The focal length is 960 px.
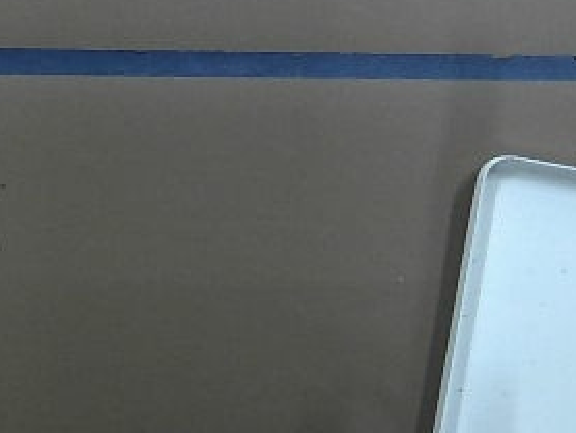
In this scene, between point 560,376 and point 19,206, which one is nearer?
point 19,206

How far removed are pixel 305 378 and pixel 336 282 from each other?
1.48 inches

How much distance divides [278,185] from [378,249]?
0.045 meters

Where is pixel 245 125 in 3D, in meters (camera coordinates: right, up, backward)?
(-0.016, 0.034, -0.359)

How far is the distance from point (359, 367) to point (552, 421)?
76 millimetres

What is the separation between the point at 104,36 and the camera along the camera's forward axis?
0.352 m

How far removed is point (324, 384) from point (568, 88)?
0.145m

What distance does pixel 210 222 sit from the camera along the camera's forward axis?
0.361m

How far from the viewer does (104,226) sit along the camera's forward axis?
0.357m

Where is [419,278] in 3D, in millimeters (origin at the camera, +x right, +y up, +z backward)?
(49, -23, -370)

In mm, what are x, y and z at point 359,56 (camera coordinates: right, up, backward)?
(27, 60, -362)

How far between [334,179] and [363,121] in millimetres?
24

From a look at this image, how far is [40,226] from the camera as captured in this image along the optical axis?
1.163 ft

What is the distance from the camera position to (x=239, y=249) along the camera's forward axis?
36.3 cm

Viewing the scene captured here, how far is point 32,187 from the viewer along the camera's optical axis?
353mm

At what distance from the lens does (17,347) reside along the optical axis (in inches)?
14.05

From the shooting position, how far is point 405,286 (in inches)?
14.57

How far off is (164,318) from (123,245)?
3.1cm

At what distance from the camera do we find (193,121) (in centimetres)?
35.7
